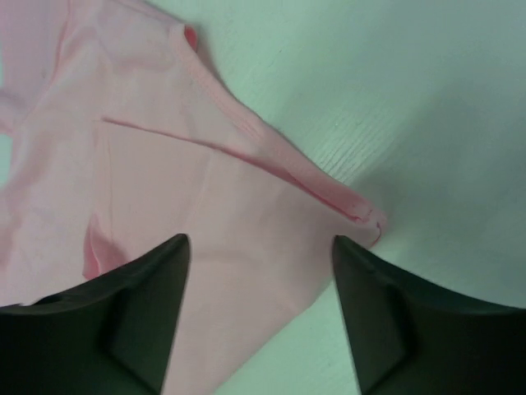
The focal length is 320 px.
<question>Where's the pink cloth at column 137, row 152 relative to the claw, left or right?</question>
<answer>left</answer>
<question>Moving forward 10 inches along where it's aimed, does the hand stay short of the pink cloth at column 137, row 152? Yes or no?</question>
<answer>no</answer>
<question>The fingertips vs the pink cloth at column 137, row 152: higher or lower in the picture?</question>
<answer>lower</answer>
